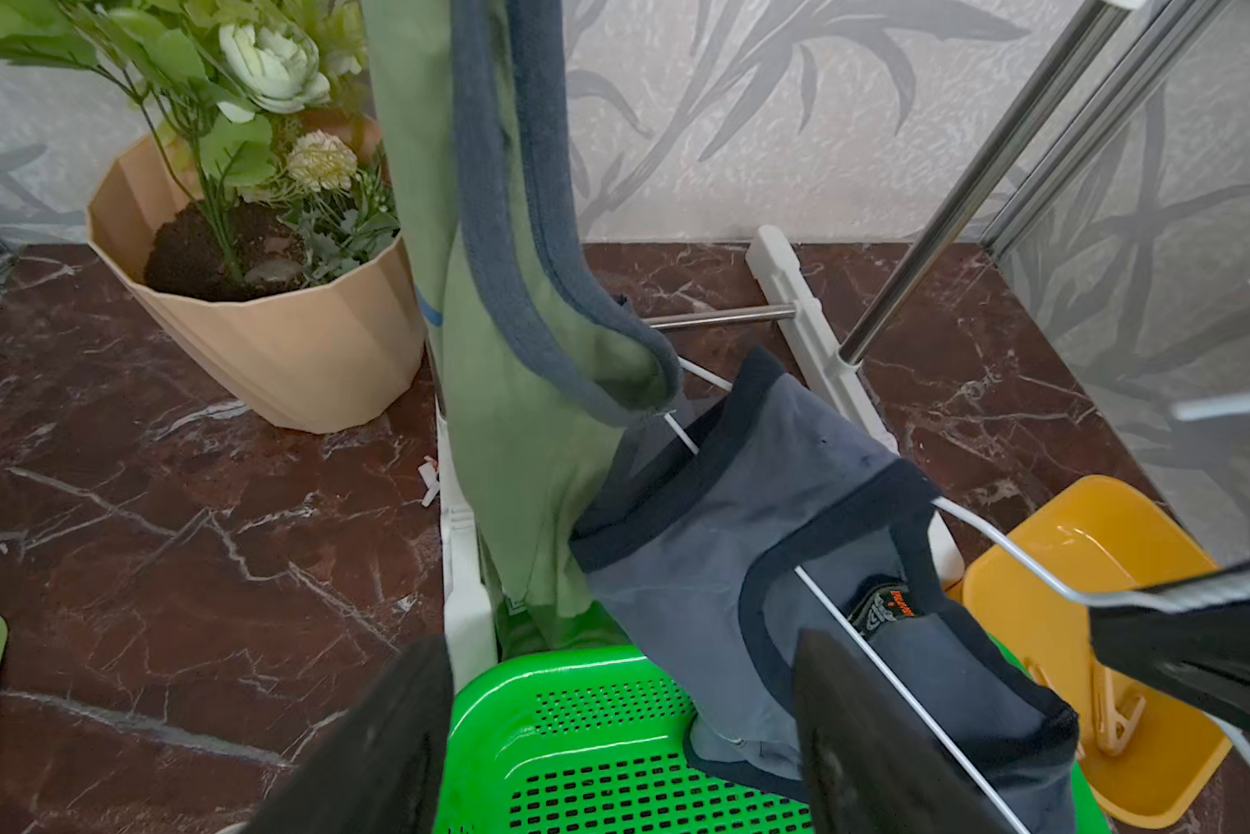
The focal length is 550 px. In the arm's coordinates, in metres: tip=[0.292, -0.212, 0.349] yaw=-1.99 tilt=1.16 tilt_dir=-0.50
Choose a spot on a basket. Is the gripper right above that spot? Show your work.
Basket: pixel (567, 767)
Going straight down, the gripper lands at: (528, 784)
Gap right in the image ≈ 0.025 m
Gap up in the image ≈ 0.008 m
Image right, in the arm's axes = (cos(yaw), sin(yaw)) = (cos(-1.99), sin(-1.99)) = (-0.407, -0.913)
Image up, in the arm's axes = (-sin(yaw), cos(yaw)) = (0.913, -0.407)
Move = gap right × image right + gap up × image up = 0.025 × (-0.407, -0.913) + 0.008 × (0.913, -0.407) = (-0.003, -0.026) m
Target = tip + move = (0.292, -0.212) + (-0.003, -0.026) = (0.289, -0.238) m
Distance to move = √((-0.003)² + (-0.026)²) = 0.026 m
Lined up (within 0.02 m)? 0.026 ≥ 0.02, so no
